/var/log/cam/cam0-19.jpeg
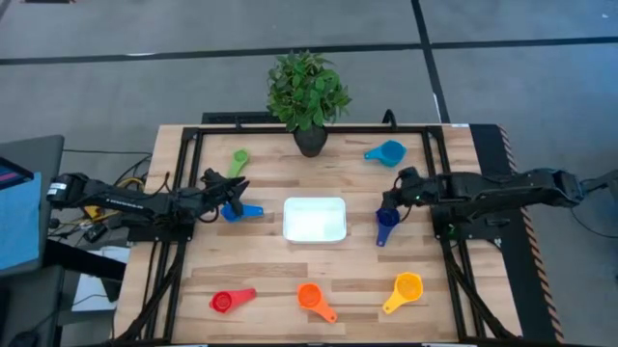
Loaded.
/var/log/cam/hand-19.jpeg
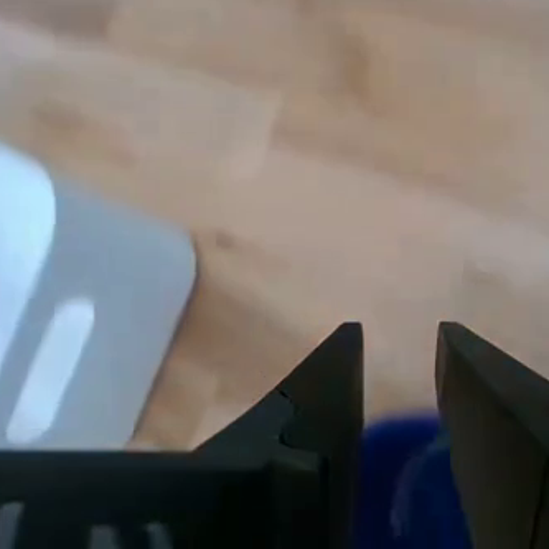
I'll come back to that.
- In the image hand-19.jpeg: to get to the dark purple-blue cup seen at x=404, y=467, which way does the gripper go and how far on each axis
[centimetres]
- 1.0 centimetres to the right, 8.5 centimetres down, 5.8 centimetres forward
